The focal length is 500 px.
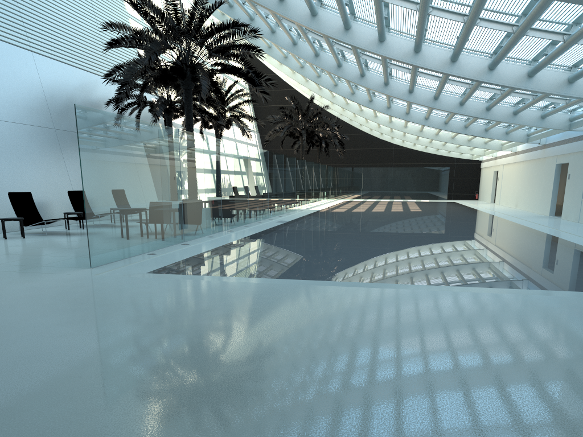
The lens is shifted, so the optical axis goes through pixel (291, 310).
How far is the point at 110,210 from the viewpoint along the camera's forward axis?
903 cm

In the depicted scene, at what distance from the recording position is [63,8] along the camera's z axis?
61.9 feet

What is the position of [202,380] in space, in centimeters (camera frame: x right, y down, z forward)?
(-68, 53, 376)

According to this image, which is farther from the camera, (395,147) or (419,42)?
(395,147)

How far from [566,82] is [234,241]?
912 cm

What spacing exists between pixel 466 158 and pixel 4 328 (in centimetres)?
4177

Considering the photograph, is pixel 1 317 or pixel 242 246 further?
pixel 242 246

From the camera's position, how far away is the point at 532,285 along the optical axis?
7472 millimetres

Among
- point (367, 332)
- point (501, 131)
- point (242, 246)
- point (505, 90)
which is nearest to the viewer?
point (367, 332)

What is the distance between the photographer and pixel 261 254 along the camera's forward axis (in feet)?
35.0

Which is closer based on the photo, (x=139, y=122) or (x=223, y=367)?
(x=223, y=367)

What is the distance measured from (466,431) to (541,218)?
20.6 metres

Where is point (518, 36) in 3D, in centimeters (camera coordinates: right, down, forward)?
(440, -533, 963)

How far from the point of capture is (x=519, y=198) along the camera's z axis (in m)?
28.0

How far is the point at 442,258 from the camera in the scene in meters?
10.1

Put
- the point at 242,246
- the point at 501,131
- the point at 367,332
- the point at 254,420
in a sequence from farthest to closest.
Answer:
the point at 501,131
the point at 242,246
the point at 367,332
the point at 254,420

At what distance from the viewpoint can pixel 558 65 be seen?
12274 mm

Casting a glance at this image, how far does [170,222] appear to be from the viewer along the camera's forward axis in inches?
451

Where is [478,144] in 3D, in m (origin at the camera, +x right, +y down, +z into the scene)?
(11.09, -9.88, 29.43)

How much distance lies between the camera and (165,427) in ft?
9.98

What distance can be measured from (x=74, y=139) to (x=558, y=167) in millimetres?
20022

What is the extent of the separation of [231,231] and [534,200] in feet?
57.5

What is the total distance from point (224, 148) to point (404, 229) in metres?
6.28
